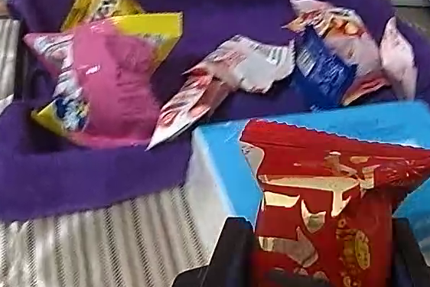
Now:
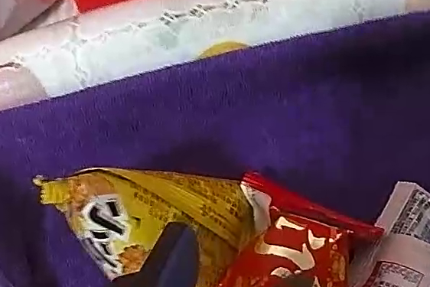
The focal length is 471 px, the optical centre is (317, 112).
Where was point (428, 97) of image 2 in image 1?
[253, 15]
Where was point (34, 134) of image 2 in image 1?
out of view
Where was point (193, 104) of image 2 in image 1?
out of view
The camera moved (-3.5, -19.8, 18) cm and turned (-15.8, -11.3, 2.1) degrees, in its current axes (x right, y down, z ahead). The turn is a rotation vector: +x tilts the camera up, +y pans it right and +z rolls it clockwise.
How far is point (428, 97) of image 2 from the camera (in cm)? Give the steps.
In image 1: (253, 15)
Lens distortion: small
Without the rotation = (253, 15) rotated by (15.8, 11.3, -2.1) degrees = (339, -130)
Parallax in y = -130 − 97 = -227 px
Pixels from centre = -130 − 112 = -242 px
Depth = (focal length × move down − pixels from centre × move ahead) / parallax = (471 × (-19.8) − (-242) × 18) / (-227) = (-9325.8 − (-4356)) / (-227) = -4969.8 / (-227) = 21.9 cm
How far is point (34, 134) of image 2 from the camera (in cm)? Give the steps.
In image 1: out of view, so can't triangulate
Depth by eye ≈ 16.5 cm
